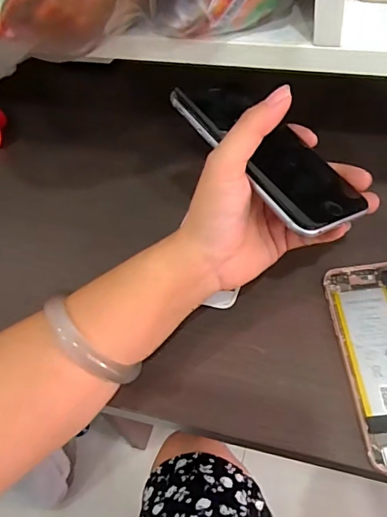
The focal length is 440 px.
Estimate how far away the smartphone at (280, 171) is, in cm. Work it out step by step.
Edge pixels: (177, 88), (330, 230)
Physical size across the line of sight ≈ 13.1 cm
Size in the image = √((330 − 177)² + (230 − 88)²) = 209 px
Distance = focal length × physical size / size in the image = 440 × 13.1 / 209 = 27.6 cm
